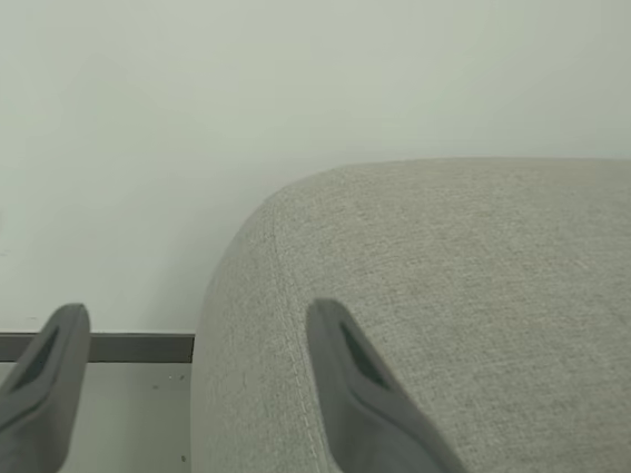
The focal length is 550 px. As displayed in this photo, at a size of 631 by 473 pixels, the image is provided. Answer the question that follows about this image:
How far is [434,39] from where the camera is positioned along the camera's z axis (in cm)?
43.9

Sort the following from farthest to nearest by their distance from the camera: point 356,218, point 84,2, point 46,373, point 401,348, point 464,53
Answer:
point 464,53
point 84,2
point 356,218
point 401,348
point 46,373

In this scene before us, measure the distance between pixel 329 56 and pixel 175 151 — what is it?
136 millimetres

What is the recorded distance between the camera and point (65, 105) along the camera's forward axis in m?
0.406

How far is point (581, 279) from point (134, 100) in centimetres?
31.9

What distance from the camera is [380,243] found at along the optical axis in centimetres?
26.3

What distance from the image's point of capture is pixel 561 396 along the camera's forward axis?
19.2 centimetres

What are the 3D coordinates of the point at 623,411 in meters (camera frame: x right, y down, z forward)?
(0.091, 0.054, 0.189)

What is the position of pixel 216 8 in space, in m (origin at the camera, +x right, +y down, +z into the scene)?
(-0.068, -0.157, 0.393)

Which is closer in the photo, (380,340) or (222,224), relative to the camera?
(380,340)

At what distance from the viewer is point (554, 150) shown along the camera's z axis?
20.35 inches

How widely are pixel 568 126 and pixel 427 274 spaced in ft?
1.042

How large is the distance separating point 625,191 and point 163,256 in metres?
0.352

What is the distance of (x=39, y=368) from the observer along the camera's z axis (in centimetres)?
8.1

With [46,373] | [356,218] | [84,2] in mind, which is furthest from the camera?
[84,2]

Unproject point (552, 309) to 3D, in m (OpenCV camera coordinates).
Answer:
(0.083, 0.028, 0.225)

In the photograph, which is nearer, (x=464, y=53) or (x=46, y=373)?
(x=46, y=373)

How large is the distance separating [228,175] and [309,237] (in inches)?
8.38

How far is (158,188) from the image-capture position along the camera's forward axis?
18.37 inches

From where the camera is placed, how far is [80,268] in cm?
50.0

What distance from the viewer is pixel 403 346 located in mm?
212

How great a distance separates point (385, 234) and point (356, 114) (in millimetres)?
216

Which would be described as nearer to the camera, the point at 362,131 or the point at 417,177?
the point at 417,177
